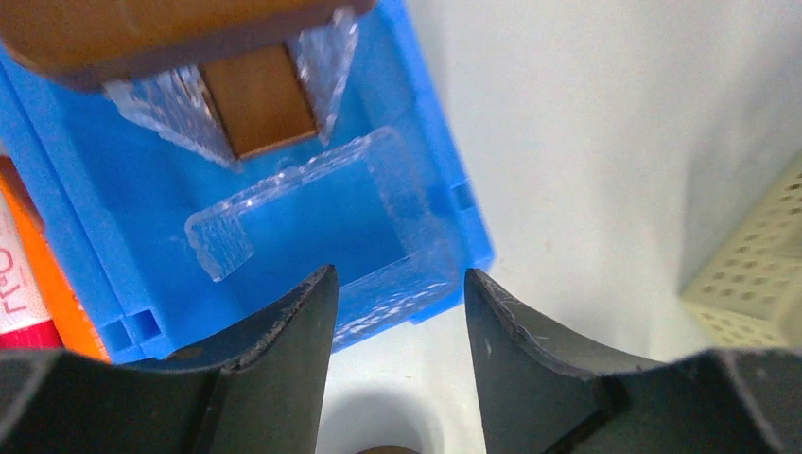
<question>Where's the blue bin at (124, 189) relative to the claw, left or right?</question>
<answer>The answer is left.</answer>
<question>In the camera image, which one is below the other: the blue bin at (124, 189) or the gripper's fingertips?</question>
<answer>In the camera image, the gripper's fingertips are below the blue bin at (124, 189).</answer>
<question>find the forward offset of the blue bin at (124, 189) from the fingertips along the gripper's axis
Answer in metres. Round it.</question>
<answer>0.04 metres along the approach axis.</answer>
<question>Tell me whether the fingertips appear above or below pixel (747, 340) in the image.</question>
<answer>The fingertips appear above pixel (747, 340) in the image.</answer>
